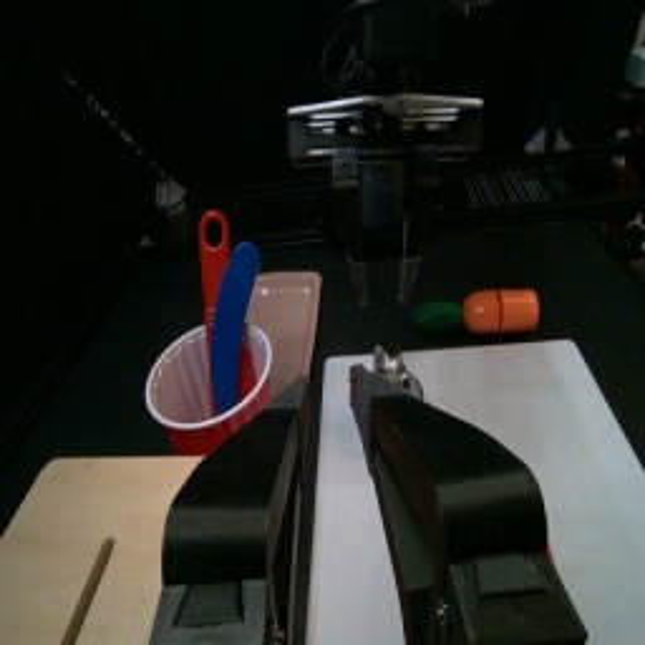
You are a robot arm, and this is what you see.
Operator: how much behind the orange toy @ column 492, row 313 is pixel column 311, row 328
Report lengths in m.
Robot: Roughly 0.063 m.
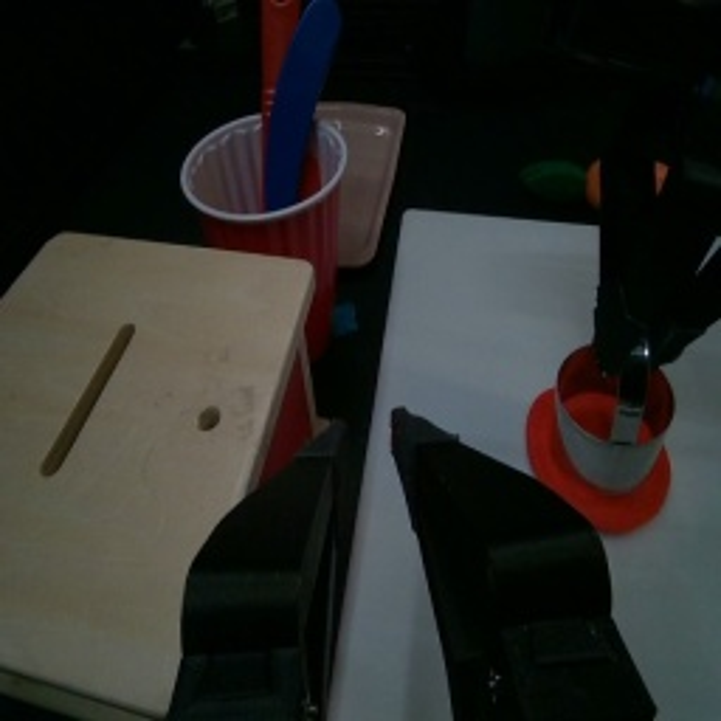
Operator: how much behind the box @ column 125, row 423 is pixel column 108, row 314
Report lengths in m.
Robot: Roughly 0.031 m.
